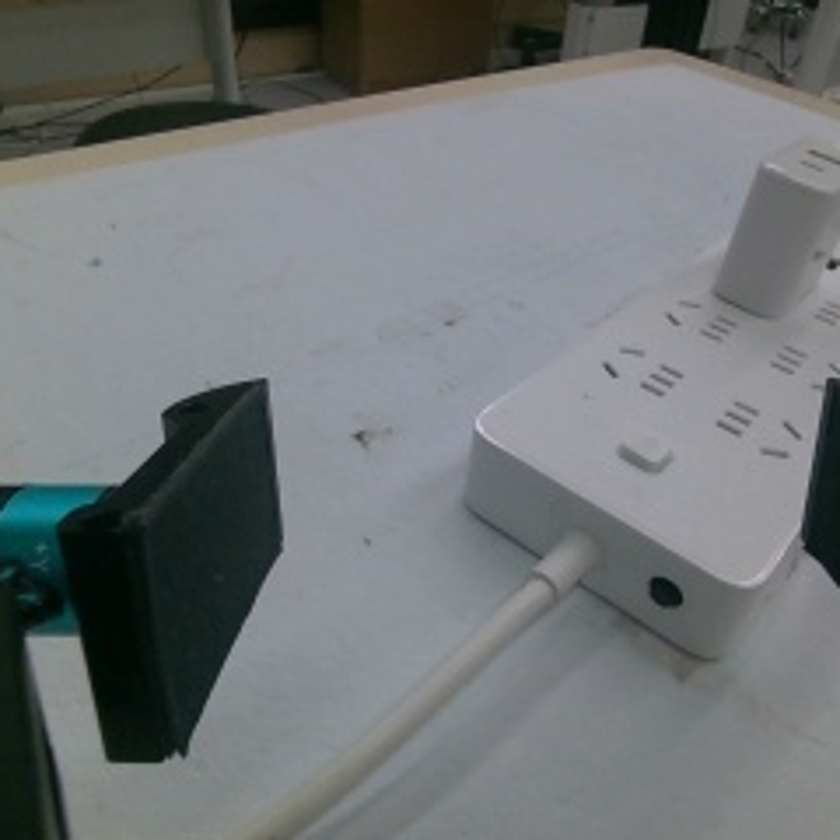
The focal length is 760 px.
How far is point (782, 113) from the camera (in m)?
0.561
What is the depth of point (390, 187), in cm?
39.6
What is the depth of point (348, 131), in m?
0.452
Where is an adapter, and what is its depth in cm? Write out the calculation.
Location: (789, 225)
Edge pixels: (745, 310), (828, 144)
Span in pixels = sqrt((828 - 745)**2 + (310 - 144)**2) = 186 px
True span ~ 6.1 cm
Depth = focal length * true span / span in pixels = 760 * 6.1 / 186 = 24.9 cm
